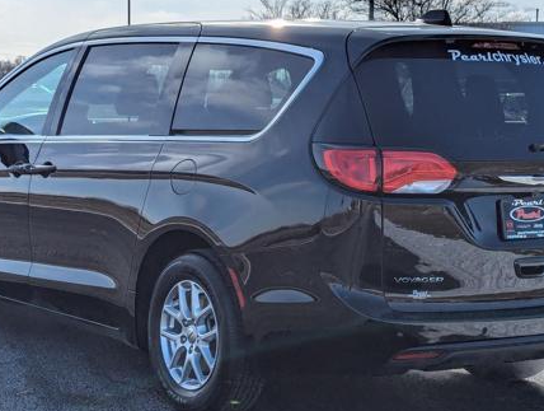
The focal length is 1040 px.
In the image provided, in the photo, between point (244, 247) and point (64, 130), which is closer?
point (244, 247)

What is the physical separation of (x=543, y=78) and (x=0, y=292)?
3362mm

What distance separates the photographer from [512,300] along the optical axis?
428cm

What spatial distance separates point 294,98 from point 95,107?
1522 mm

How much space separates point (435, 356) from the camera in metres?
4.15

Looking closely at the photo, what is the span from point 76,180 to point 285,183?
154cm

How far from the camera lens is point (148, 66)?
5.37 meters

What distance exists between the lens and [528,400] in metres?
5.33

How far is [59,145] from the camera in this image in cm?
562

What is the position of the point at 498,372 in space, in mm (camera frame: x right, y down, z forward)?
(1227, 900, 5644)

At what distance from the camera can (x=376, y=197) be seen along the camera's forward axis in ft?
13.5

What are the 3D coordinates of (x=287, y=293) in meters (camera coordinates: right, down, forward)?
(0.07, 0.36, 4.29)

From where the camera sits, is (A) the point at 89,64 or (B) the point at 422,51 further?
(A) the point at 89,64

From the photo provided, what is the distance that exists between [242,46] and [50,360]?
2.11 m

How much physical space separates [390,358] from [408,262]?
0.38 m

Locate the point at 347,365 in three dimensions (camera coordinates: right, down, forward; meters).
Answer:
(0.30, 0.65, 4.21)

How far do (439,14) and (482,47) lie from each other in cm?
100

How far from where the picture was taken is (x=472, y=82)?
4.36m

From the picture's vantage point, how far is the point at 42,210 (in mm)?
5664

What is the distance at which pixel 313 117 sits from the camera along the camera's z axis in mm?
4289

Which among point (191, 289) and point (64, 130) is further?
point (64, 130)
